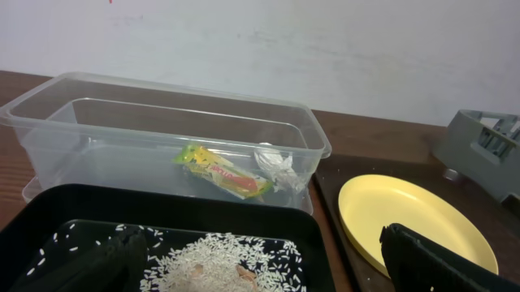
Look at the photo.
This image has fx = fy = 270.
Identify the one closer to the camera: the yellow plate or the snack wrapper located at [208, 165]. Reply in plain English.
That's the snack wrapper.
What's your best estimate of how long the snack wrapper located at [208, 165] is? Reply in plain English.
It's 101mm long.
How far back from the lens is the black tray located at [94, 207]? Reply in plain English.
263mm.
